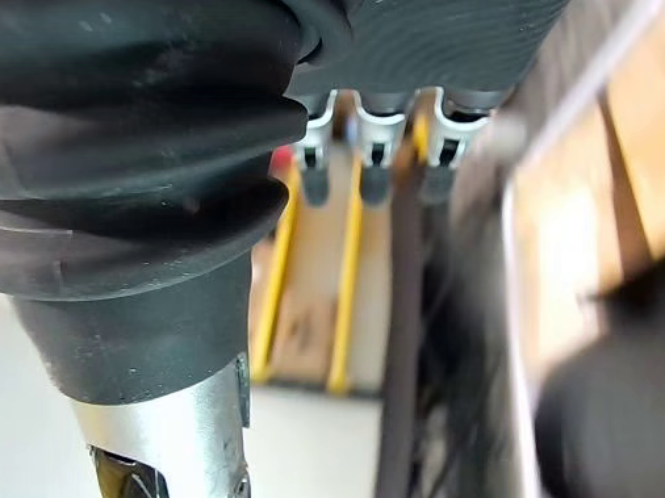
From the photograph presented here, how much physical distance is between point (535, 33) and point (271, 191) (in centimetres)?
6.3

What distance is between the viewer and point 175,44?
4.6cm

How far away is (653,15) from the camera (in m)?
0.258

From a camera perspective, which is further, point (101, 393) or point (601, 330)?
point (601, 330)

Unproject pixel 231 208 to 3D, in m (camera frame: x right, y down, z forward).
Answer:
(-0.016, -0.006, 0.062)

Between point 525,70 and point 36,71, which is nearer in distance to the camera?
point 36,71

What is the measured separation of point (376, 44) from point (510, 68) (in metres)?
0.038

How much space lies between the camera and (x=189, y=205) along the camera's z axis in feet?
0.191

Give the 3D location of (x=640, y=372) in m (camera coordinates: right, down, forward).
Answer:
(0.177, 0.071, 0.232)

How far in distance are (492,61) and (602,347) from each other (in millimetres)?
250

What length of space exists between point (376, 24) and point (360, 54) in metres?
0.010

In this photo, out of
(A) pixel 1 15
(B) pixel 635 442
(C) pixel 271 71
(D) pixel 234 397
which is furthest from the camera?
(B) pixel 635 442

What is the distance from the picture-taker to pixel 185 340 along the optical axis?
0.224 ft

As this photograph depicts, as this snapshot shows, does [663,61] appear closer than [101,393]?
No

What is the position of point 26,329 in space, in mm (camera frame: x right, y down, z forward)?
(-49, 13, 62)

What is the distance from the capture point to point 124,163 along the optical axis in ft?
0.149

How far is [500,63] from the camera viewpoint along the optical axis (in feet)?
0.294

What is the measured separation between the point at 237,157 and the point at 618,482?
0.300 meters

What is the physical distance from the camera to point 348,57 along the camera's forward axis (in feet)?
0.257

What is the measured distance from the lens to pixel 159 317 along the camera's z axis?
6.3 centimetres

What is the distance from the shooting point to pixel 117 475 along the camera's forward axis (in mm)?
75

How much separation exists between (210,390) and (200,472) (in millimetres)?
19

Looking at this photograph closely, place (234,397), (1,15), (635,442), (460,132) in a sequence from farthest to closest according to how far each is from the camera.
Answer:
(635,442)
(460,132)
(234,397)
(1,15)
